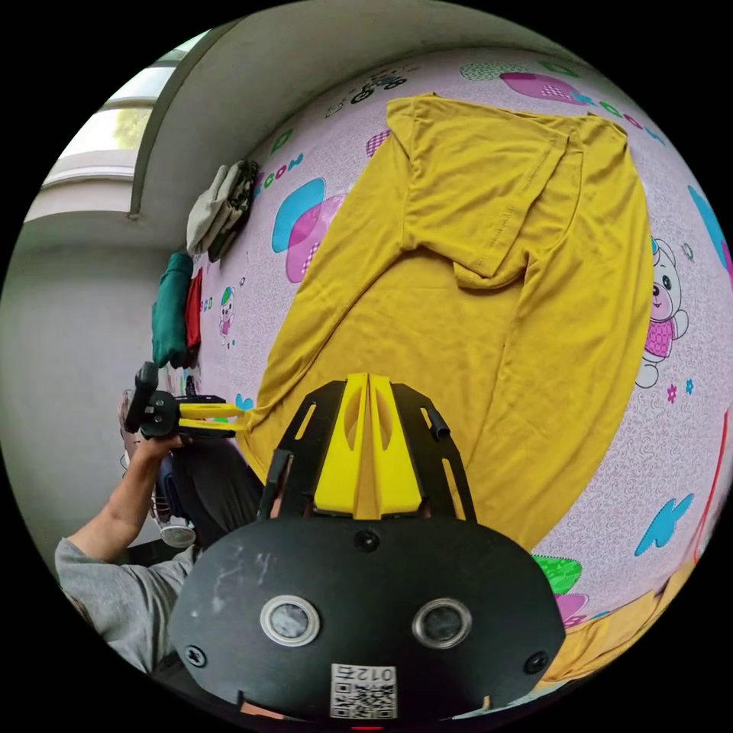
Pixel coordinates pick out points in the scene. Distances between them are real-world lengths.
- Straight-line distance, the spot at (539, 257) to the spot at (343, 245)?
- 20.9 centimeters
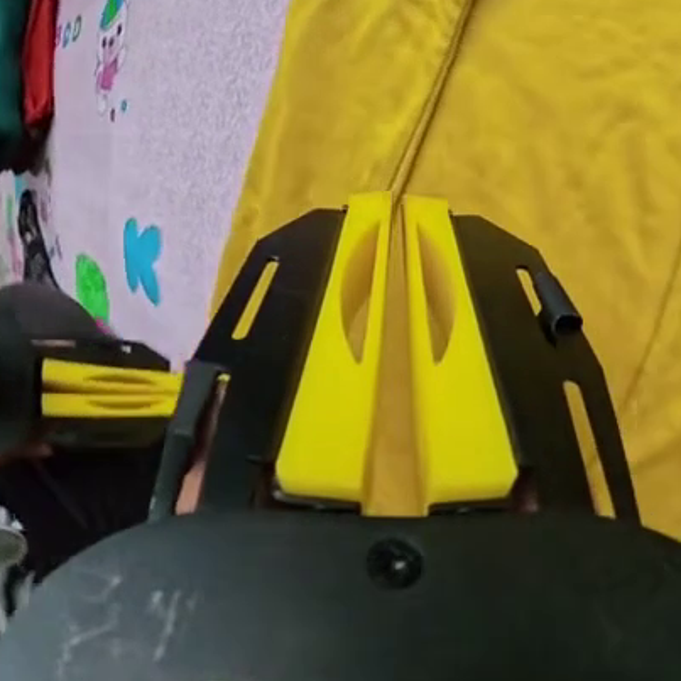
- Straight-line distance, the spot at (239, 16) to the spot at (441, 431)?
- 32.3 centimeters
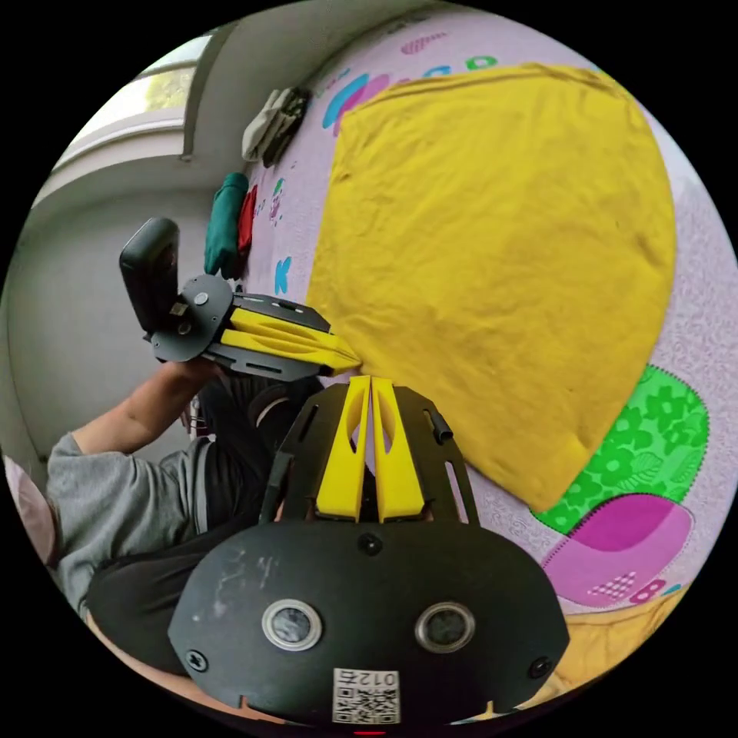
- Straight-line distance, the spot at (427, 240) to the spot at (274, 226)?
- 49.6 centimeters
